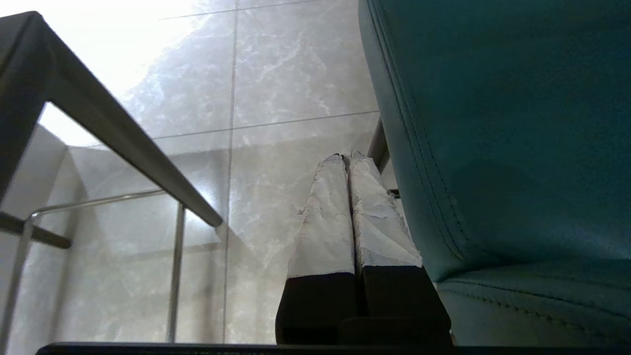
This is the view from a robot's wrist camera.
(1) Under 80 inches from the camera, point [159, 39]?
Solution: Yes.
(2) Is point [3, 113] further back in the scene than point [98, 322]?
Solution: No.
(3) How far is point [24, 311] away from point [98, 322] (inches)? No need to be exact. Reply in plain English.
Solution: The direct distance between point [24, 311] and point [98, 322] works out to 7 inches.
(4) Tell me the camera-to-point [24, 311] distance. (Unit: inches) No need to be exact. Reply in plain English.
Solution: From the viewpoint of this photo, point [24, 311] is 28 inches away.
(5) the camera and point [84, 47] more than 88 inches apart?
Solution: No.
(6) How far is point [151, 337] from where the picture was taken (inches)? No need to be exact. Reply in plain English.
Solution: The depth of point [151, 337] is 27 inches.
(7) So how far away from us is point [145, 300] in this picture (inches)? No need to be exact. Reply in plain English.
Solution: The camera sees point [145, 300] at a depth of 28 inches.
